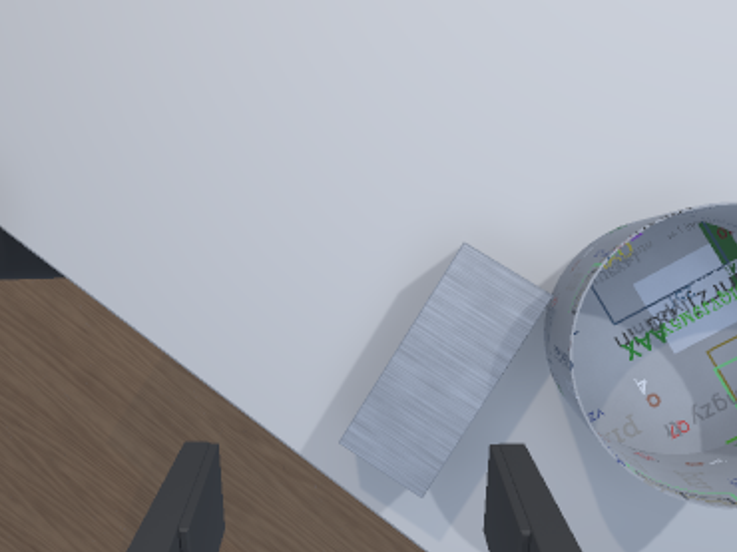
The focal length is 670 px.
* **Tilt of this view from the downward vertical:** 7 deg
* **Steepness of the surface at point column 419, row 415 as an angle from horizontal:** 0 deg
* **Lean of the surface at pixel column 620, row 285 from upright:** 90 deg
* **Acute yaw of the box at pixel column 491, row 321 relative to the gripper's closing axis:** 58 deg
